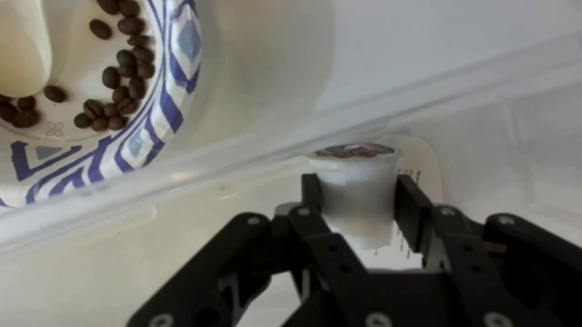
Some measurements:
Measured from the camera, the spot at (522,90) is 8.4 inches away.
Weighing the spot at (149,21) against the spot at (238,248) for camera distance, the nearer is the spot at (238,248).
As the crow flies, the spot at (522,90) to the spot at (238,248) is 8.3 inches.
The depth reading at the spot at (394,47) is 7.9 inches.
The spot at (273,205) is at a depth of 8.1 inches.
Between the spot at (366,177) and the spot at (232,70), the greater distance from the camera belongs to the spot at (232,70).
